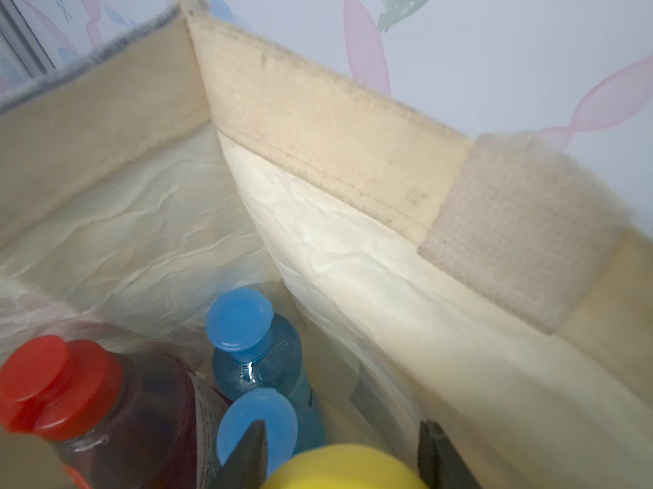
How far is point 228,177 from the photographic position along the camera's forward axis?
0.14m

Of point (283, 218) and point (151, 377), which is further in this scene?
point (151, 377)

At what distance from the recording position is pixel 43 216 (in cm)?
11.8

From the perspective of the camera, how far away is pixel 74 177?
0.373 feet

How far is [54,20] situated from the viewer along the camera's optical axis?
1.661 ft

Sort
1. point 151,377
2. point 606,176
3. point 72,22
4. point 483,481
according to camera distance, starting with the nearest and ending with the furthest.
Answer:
point 483,481 < point 151,377 < point 606,176 < point 72,22

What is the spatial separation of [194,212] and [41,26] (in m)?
0.61

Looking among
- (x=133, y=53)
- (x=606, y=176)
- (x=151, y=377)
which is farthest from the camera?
(x=606, y=176)

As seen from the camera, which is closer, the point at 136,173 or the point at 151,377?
the point at 136,173

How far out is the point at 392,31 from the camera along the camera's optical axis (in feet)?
0.85

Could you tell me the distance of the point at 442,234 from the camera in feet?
0.28

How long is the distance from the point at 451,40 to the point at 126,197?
0.24 meters

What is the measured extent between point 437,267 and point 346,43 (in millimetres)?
258

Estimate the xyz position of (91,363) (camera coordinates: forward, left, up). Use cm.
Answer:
(12.3, 8.1, -3.9)

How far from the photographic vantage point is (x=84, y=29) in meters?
0.48

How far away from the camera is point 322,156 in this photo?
98 mm

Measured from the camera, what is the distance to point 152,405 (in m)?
0.14

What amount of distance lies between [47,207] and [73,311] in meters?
0.05

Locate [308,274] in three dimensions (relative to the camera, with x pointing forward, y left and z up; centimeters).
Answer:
(13.8, 0.7, -1.1)

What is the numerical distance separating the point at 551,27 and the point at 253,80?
0.700 feet

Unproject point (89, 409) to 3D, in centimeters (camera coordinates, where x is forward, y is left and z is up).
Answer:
(12.0, 8.0, -5.3)

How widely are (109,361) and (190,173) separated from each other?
7.1cm

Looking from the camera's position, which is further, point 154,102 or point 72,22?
point 72,22
